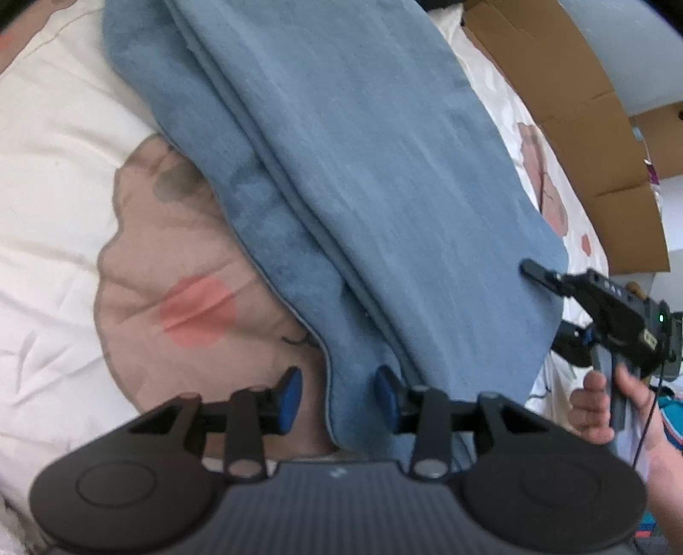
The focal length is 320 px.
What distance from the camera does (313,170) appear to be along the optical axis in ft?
0.458

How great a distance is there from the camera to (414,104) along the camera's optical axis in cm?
20.0

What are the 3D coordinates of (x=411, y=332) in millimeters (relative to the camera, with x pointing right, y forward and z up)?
(35, 161, -13)

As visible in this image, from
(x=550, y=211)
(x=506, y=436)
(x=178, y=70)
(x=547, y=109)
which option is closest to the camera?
(x=506, y=436)

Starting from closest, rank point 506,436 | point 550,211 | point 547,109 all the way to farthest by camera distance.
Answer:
point 506,436
point 550,211
point 547,109

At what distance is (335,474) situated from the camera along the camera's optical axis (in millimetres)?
58

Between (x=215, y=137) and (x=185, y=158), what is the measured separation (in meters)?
0.023

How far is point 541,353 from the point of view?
0.251 m

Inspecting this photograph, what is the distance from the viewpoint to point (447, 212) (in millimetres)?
209

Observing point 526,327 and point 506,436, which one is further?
point 526,327

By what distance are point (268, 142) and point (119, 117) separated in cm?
8.9

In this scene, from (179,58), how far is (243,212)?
9.6 centimetres

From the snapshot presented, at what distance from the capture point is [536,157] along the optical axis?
385 millimetres

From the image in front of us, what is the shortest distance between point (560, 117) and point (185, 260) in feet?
2.467

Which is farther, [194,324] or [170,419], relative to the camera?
[194,324]

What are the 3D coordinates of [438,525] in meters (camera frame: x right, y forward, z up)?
(0.016, 0.043, -0.036)

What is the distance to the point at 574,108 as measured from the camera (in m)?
0.440

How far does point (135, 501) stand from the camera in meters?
0.042

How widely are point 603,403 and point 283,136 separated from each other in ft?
1.074

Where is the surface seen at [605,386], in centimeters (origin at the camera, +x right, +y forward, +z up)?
(24.7, 21.9, -7.4)

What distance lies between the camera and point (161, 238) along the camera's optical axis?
128 mm

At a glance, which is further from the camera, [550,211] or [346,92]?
[550,211]

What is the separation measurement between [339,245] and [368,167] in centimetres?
5.9
